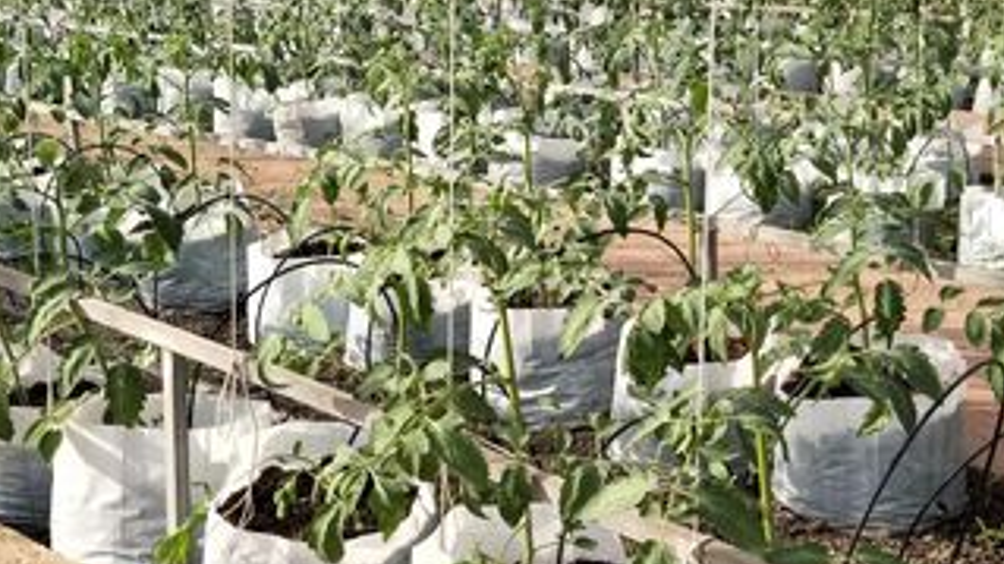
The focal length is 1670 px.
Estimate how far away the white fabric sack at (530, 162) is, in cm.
661.7
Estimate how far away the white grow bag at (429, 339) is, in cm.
424.2
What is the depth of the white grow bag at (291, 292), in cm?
444.5
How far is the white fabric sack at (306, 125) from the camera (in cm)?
749.6
